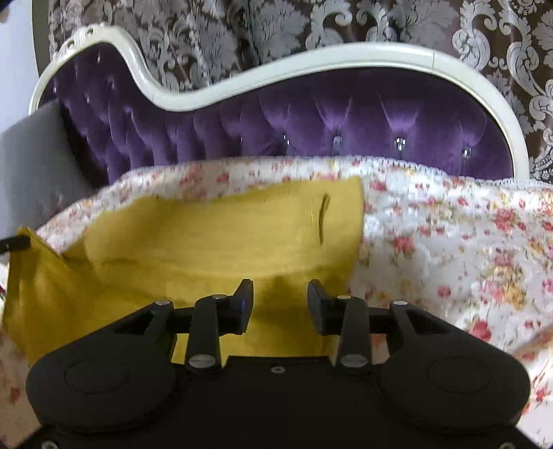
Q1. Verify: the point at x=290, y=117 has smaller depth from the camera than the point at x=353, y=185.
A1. nope

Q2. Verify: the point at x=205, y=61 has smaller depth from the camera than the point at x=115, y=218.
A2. nope

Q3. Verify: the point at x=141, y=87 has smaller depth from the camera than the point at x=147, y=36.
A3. nope

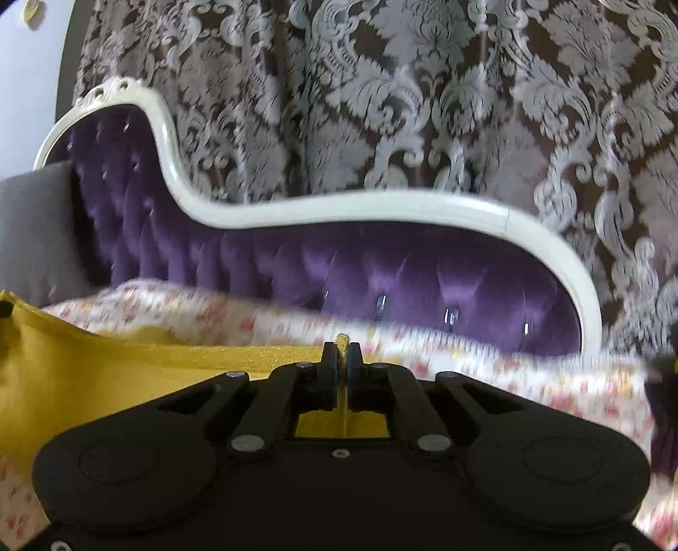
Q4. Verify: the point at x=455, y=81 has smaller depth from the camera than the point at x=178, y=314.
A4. yep

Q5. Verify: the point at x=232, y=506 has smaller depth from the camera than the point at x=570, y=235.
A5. yep

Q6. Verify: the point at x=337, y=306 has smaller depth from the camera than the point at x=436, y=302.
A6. nope

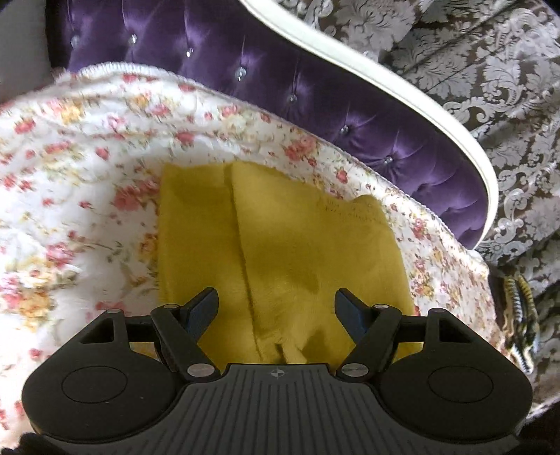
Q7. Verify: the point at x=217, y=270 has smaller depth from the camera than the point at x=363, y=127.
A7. yep

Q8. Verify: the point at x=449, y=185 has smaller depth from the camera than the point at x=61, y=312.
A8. nope

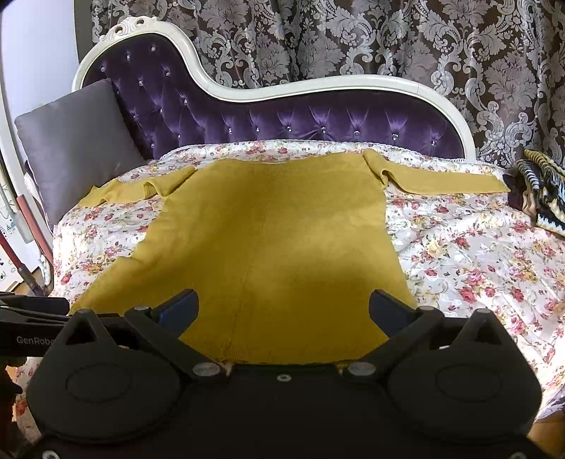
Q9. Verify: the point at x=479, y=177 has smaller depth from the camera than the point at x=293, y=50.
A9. yep

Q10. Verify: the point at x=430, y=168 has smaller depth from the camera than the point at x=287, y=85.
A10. yep

